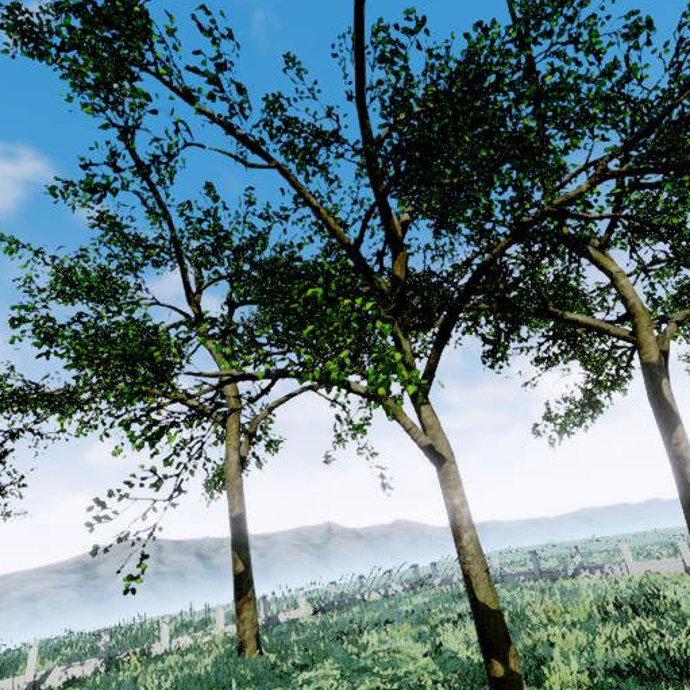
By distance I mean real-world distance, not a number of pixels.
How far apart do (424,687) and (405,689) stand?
75 cm

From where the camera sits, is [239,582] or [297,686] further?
[239,582]

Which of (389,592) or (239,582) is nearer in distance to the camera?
(239,582)

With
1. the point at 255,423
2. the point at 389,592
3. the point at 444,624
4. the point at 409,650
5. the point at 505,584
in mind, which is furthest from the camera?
the point at 389,592

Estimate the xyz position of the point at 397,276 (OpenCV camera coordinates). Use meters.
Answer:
(1.72, -2.17, 13.86)

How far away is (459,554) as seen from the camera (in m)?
10.5

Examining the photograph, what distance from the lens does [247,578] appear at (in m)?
21.4

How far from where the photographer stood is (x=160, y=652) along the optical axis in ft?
82.3

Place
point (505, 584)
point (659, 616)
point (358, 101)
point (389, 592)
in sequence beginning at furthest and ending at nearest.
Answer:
point (389, 592) > point (505, 584) > point (659, 616) > point (358, 101)

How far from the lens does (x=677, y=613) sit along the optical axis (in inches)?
600

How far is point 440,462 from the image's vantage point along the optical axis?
38.2ft

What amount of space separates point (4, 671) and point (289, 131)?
3541 cm

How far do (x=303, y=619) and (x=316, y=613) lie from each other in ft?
6.35

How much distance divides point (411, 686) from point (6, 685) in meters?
21.2

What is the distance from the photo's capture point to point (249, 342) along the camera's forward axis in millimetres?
9319

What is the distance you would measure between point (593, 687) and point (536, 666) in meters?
2.19

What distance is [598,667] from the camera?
11.1 m

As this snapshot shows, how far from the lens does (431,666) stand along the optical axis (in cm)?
1456

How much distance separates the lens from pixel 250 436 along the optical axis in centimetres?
2519

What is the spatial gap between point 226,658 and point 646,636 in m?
18.2

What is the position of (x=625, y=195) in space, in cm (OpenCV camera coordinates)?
(770, -407, 1166)

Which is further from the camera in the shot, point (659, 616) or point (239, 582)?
point (239, 582)

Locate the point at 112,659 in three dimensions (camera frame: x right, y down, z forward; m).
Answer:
(-12.77, 17.41, 23.74)
